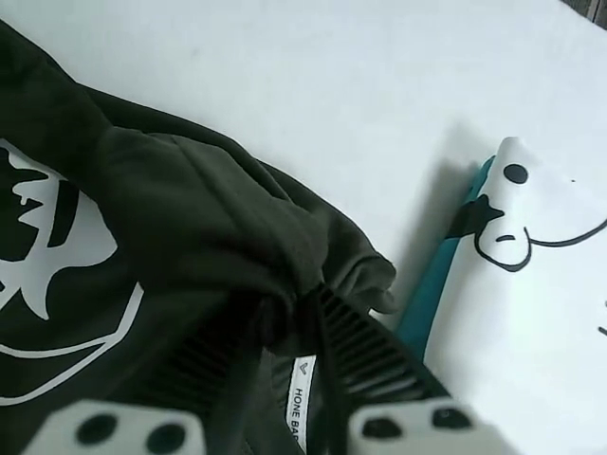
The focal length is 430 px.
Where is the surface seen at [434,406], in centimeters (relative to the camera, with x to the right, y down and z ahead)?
(2.5, 3.4, 7.9)

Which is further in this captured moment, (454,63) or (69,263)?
(454,63)

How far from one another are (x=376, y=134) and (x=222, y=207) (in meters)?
0.117

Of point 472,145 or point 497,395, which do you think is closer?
point 497,395

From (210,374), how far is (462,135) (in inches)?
8.10

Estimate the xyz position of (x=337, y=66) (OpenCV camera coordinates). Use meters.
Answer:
(0.021, -0.083, 0.232)

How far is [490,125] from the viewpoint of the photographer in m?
0.248

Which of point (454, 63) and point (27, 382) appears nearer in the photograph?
point (27, 382)

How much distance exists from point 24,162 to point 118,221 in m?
0.054

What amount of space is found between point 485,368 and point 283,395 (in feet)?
0.288

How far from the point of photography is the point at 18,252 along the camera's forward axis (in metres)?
0.174

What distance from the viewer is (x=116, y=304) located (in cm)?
17.6

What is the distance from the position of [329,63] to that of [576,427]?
20.8cm

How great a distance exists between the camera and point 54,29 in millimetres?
204

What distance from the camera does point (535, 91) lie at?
25.7cm

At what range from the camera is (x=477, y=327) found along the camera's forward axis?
0.187m

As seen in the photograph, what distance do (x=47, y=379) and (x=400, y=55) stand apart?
0.229 m

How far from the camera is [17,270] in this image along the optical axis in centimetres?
17.3

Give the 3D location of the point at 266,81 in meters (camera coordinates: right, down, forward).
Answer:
(-0.017, -0.073, 0.223)

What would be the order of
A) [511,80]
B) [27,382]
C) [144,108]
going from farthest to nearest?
1. [511,80]
2. [144,108]
3. [27,382]

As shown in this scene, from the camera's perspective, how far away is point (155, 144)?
169 millimetres

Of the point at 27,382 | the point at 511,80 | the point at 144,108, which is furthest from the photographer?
the point at 511,80

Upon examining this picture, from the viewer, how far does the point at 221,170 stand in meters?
0.164
